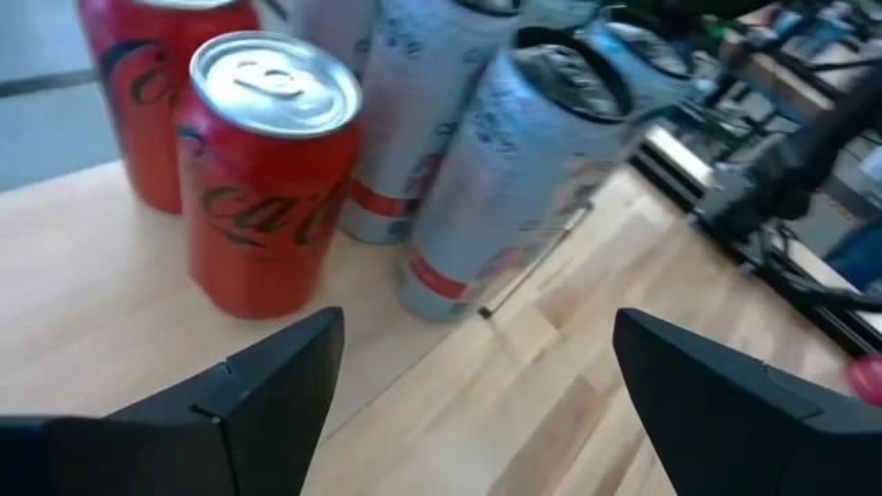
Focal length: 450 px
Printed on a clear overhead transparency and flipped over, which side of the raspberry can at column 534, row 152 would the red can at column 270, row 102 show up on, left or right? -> right
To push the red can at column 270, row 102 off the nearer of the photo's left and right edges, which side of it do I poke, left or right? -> right
